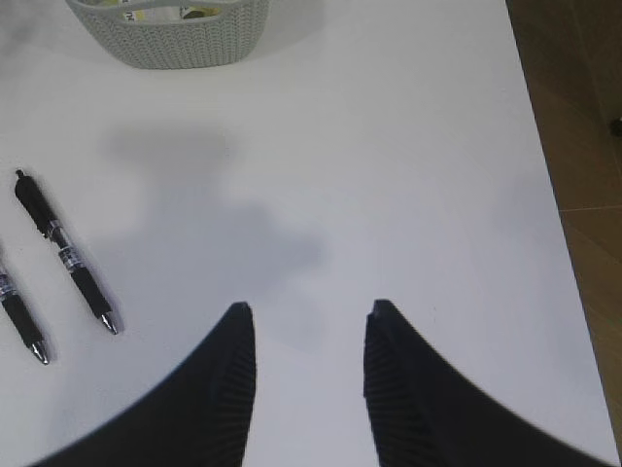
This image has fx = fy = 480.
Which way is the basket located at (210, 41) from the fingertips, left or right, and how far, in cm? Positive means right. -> -6.9
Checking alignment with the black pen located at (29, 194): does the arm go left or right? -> left
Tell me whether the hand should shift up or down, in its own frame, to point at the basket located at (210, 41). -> up
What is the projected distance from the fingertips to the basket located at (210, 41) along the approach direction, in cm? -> 28.9
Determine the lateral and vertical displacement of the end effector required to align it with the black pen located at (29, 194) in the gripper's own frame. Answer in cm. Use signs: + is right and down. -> -20.3, 6.1
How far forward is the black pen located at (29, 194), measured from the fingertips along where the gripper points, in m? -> 0.238
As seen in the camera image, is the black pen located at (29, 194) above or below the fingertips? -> above
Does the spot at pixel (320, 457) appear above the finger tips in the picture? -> no
